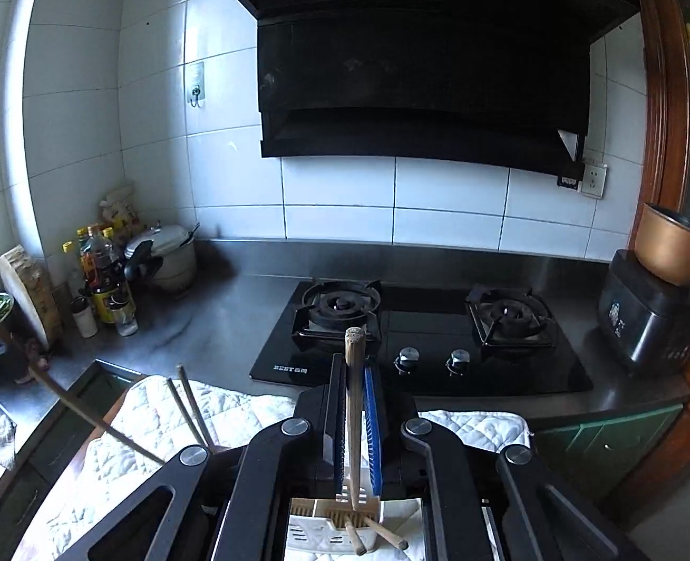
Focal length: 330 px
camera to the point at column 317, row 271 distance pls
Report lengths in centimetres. around 101.0 centimetres
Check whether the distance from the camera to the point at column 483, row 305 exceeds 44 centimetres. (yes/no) yes
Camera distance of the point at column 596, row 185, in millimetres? around 745 millimetres
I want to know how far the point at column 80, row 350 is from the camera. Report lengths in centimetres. around 65.8 centimetres
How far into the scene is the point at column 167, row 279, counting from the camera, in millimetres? around 890 millimetres
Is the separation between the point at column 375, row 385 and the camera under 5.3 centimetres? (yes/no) no
